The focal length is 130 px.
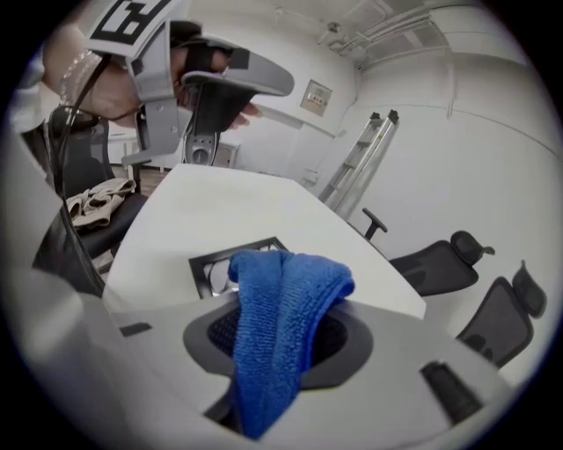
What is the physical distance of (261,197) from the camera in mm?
428

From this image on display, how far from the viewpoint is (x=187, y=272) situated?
15.2 centimetres

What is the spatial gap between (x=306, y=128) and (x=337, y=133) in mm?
671

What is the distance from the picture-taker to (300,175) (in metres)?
2.719

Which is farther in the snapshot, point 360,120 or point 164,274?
point 360,120

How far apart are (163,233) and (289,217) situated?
0.976 ft

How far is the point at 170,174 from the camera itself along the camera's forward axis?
14.36 inches

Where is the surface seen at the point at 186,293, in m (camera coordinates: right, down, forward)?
(-0.116, 0.087, 0.131)

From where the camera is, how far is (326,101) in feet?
6.225

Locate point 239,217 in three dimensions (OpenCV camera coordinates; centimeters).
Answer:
(-9.6, -1.0, 29.8)

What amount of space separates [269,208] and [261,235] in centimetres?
12.6

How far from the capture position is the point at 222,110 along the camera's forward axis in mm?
100

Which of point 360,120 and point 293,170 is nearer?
point 360,120

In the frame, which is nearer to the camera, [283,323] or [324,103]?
[283,323]

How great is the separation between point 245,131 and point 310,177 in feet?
5.046

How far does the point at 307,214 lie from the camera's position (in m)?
0.434

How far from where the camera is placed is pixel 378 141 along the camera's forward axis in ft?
4.258

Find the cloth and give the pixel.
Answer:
[281,300]
